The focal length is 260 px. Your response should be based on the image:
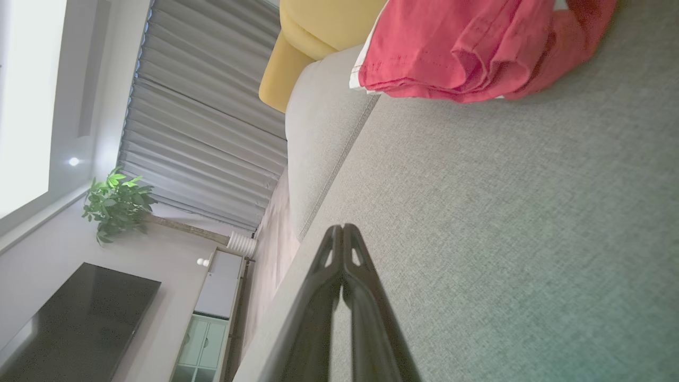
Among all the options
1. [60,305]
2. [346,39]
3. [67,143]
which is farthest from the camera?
[67,143]

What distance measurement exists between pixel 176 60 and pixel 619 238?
156.60 inches

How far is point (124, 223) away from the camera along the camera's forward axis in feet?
9.947

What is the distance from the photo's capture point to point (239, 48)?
3086 millimetres

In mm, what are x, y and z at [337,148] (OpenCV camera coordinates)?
(-6, -147, 598)

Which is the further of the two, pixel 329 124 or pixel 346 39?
pixel 346 39

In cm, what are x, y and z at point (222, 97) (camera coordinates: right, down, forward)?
(-149.1, -146.2, 329.1)

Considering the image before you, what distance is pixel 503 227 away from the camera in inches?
5.64

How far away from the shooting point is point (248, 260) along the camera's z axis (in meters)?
3.240

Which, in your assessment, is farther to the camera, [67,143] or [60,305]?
[67,143]

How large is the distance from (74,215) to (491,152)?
162.31 inches

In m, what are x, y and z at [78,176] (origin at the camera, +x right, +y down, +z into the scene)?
(-3.152, -0.427, 3.026)

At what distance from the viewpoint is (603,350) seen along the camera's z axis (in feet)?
0.310

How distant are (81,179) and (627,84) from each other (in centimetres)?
448.9

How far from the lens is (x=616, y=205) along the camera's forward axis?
104 millimetres

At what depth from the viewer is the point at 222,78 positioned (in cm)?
319.5

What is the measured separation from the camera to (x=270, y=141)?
3.653 metres

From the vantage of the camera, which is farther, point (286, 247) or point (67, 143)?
point (67, 143)

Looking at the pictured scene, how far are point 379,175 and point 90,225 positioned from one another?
12.656 ft

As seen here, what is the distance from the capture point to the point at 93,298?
2195mm

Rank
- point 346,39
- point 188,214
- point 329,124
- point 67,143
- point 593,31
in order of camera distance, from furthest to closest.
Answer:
point 188,214
point 67,143
point 346,39
point 329,124
point 593,31

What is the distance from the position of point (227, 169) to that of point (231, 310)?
6.792 feet

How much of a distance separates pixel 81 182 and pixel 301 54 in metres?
3.121
